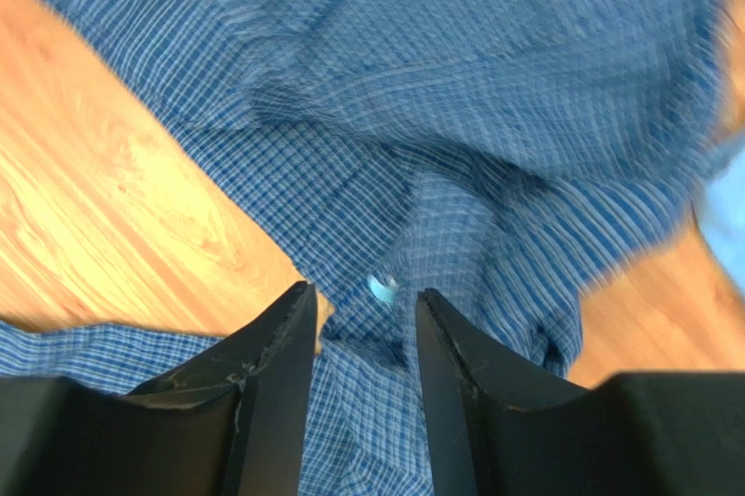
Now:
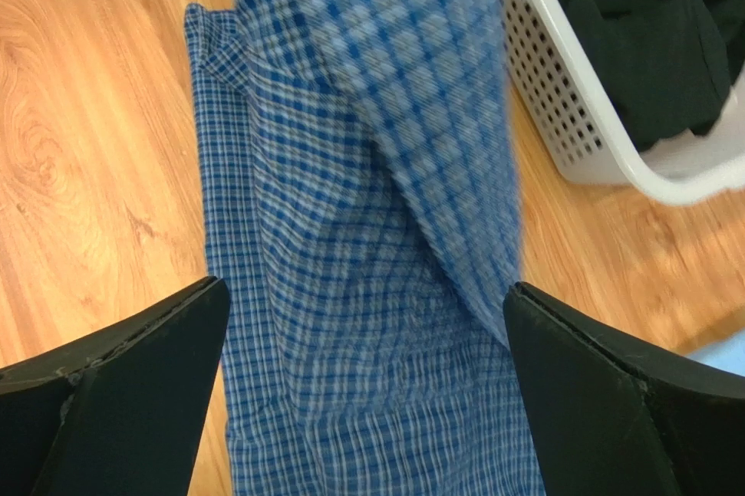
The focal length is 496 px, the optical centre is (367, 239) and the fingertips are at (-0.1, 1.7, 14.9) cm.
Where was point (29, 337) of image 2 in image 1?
[177, 286]
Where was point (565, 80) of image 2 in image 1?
out of view
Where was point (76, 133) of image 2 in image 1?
[133, 109]
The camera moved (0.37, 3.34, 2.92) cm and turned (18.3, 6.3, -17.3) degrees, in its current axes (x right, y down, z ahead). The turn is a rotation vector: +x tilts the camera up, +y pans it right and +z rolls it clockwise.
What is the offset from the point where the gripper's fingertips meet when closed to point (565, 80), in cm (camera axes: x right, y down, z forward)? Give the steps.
In image 1: out of view, so can't triangulate
Estimated depth ≈ 30.0 cm
Right of the camera = (x − centre x) × depth / focal length = (565 − 367) × 30.0 / 496 = 12.0 cm
Down from the camera = (y − centre y) × depth / focal length = (80 − 239) × 30.0 / 496 = -9.6 cm
Offset = (right, down, depth) − fingertips = (12.0, -9.6, 30.0) − (-0.1, 1.7, 14.9) = (12.1, -11.3, 15.1) cm
Would the fingertips close on that exact spot? no
